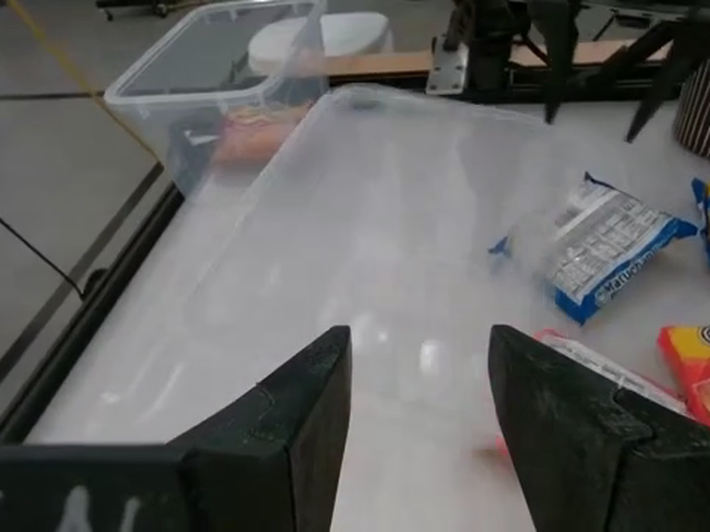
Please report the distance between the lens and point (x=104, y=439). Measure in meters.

I'd estimate 0.396 m.

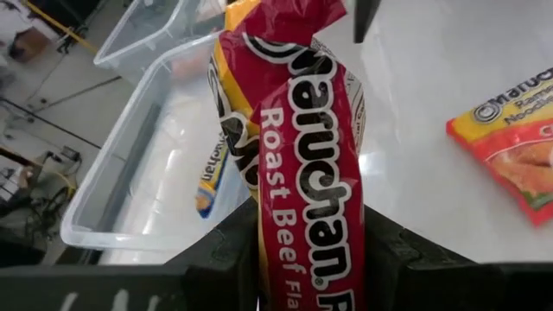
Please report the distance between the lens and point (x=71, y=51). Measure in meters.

I'd estimate 4.837 m.

